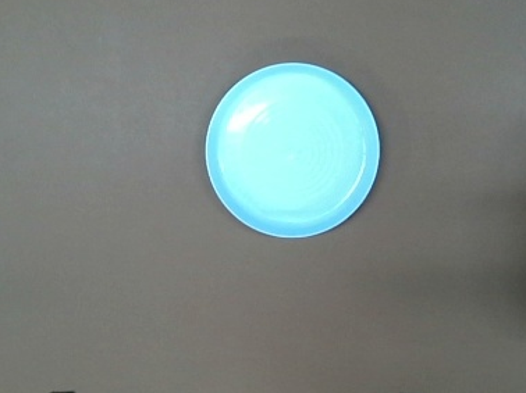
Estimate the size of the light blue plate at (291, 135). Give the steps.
Actual size ≈ 18.5 cm
Opposite edges: (292, 63), (292, 236)
Size in pixels = 236 - 63 = 173 px
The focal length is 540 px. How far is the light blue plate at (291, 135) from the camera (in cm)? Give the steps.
Depth = focal length * actual size / size in pixels = 540 * 18.5 / 173 = 57.7 cm
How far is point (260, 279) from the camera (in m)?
0.616
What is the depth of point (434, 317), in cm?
60.1
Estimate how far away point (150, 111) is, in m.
0.602
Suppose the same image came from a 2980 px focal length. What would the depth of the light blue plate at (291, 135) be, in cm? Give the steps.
Depth = focal length * actual size / size in pixels = 2980 * 18.5 / 173 = 318.7 cm
